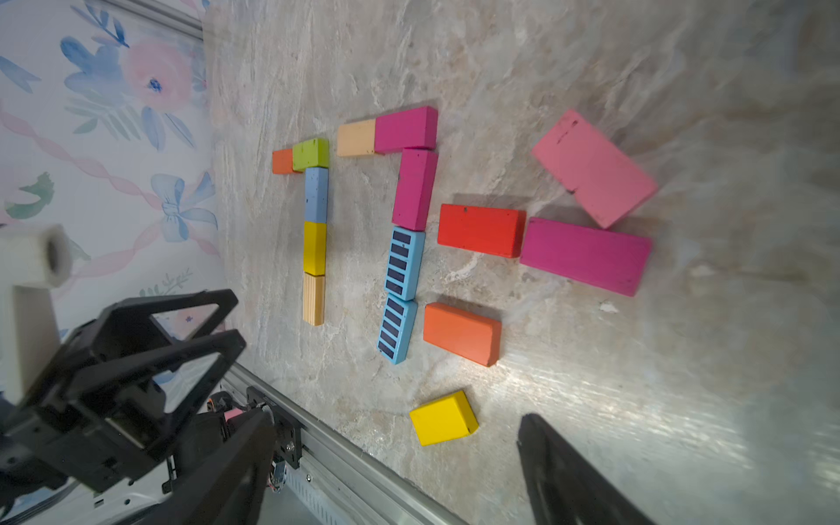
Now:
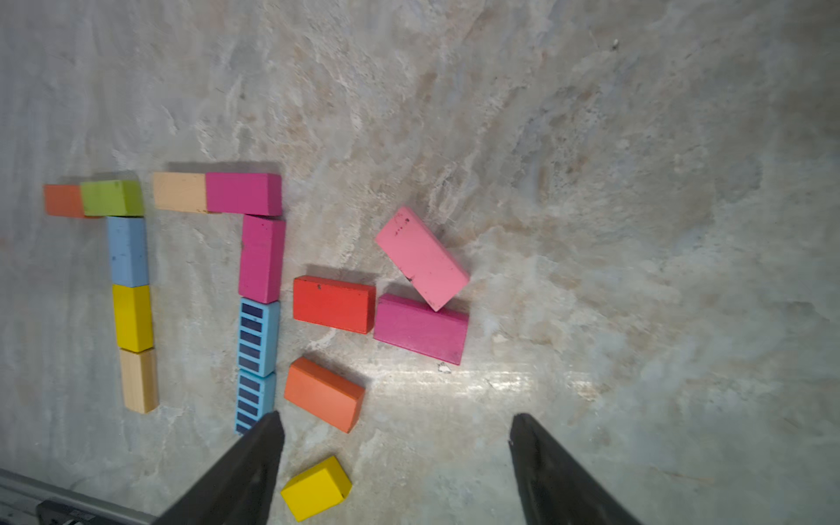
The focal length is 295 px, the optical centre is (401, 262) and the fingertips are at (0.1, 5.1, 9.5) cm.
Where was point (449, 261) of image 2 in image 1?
[629, 165]
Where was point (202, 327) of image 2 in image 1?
[360, 258]
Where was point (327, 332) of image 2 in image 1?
[468, 262]
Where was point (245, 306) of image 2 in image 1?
[396, 233]
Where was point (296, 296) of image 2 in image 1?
[442, 222]
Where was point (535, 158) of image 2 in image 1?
[795, 6]
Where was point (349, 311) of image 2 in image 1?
[495, 235]
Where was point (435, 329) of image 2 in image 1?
[600, 250]
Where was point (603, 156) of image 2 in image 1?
out of view
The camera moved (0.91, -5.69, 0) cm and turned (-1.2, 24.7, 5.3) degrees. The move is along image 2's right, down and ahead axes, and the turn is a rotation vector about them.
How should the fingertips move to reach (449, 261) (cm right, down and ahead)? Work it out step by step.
In image 1: (629, 165)
Lens distortion: small
Without the rotation = (629, 165) rotated by (1.2, -24.7, -5.3) degrees = (462, 165)
Shift in y = 165 - 261 = -96 px
Pixels from centre = 165 - 262 = -97 px
Depth = (focal length · move down - pixels from centre · move ahead) / shift = (295 · (-5.69) - (-97) · 0) / (-96) = (-1678.55 - 0) / (-96) = -1678.55 / (-96) = 17.5 cm
Right of the camera = (x - centre x) · depth / focal length = (449 - 401) · 17.5 / 295 = 2.8 cm
Down from the camera = (y - centre y) · depth / focal length = (261 - 262) · 17.5 / 295 = -0.1 cm
From the fingertips = (right, down, depth) - fingertips = (2.8, -0.1, 17.5) - (0.1, 5.1, 9.5) = (2.7, -5.2, 8.0) cm
Would the fingertips close on that exact spot? no
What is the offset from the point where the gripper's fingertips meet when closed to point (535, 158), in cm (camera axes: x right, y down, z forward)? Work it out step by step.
In image 1: (795, 6)
Lens distortion: small
Without the rotation = (795, 6) rotated by (1.2, -24.7, -5.3) degrees = (549, 58)
Shift in y = 58 - 158 = -100 px
Pixels from centre = 58 - 262 = -204 px
Depth = (focal length · move down - pixels from centre · move ahead) / shift = (295 · (-5.69) - (-204) · 0) / (-100) = (-1678.55 - 0) / (-100) = -1678.55 / (-100) = 16.8 cm
Right of the camera ≈ 7.6 cm
Down from the camera ≈ -5.6 cm
From the fingertips = (right, down, depth) - fingertips = (7.6, -5.6, 16.8) - (0.1, 5.1, 9.5) = (7.5, -10.7, 7.3) cm
Would the fingertips close on that exact spot? no
